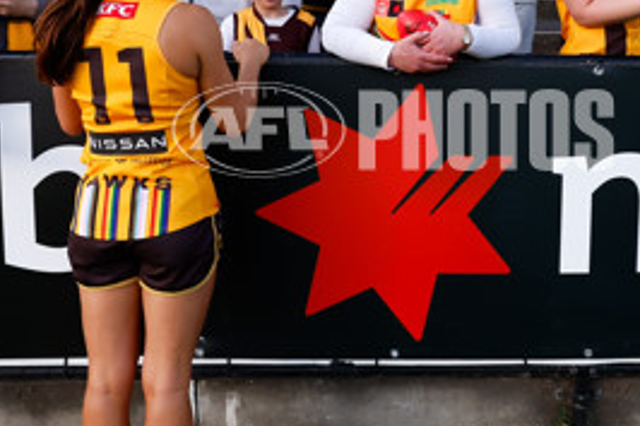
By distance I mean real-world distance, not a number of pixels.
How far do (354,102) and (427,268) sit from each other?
0.68 meters

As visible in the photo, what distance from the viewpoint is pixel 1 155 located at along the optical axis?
11.4 feet

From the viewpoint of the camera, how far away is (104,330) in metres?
2.97

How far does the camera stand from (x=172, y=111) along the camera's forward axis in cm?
282

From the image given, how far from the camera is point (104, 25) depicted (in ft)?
9.02

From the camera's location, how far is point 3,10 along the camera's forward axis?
3.62 m

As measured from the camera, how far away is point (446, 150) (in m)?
3.38

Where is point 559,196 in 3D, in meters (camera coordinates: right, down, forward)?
(0.88, -0.06, 3.41)

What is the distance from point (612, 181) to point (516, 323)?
0.65 metres

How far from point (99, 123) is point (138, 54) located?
26 cm

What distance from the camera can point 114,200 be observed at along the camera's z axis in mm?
2850

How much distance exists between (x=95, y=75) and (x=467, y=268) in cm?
154

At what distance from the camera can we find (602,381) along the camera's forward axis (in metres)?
3.70

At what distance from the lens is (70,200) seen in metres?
3.52

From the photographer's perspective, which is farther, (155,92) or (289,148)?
(289,148)

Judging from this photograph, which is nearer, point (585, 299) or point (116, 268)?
point (116, 268)

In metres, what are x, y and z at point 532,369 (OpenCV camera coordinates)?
(0.83, 0.60, 3.65)

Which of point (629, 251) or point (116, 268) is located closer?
point (116, 268)

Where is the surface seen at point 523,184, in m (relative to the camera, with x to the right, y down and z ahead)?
(0.75, -0.11, 3.41)

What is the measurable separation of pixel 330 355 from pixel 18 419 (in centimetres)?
125

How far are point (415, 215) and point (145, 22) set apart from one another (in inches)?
49.1
